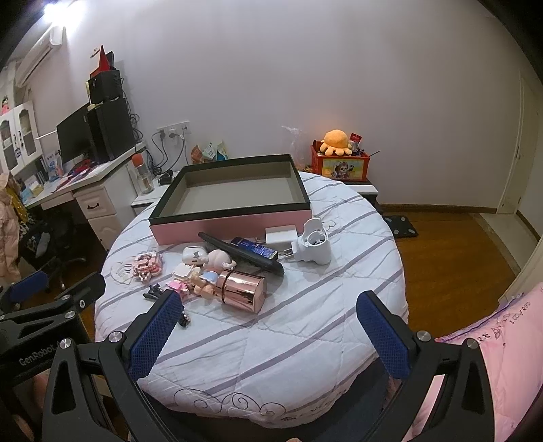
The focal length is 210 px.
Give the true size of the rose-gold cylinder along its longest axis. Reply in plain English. 2.4 in end to end.
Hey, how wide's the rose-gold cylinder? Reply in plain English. About 1.7 in across.
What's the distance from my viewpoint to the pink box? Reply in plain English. It's roughly 18.0 in from the lens.
